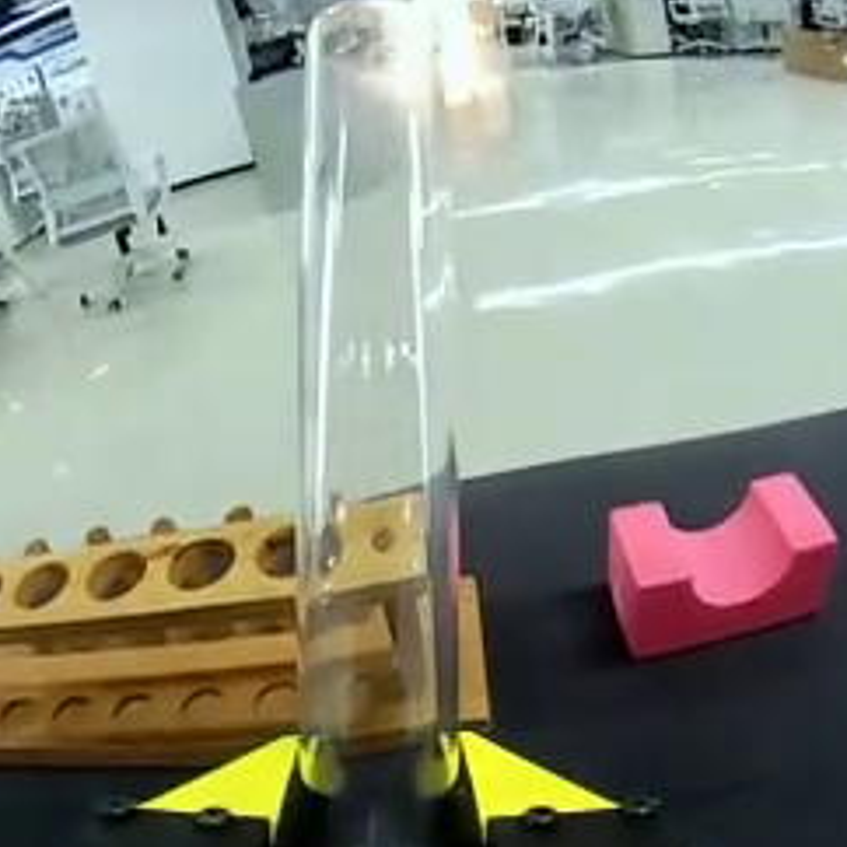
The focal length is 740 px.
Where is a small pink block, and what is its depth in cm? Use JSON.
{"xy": [750, 572], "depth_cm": 24.6}
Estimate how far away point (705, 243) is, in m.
2.50
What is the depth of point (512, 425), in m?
1.83
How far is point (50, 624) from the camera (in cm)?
21.0
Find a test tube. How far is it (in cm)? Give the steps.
Location: (379, 264)
Endpoints: (299, 619), (456, 619)
Apparent span = 456 - 299 = 157 px
Actual span ~ 2.0 cm
Depth = focal length * actual span / apparent span = 740 * 2.0 / 157 = 9.4 cm
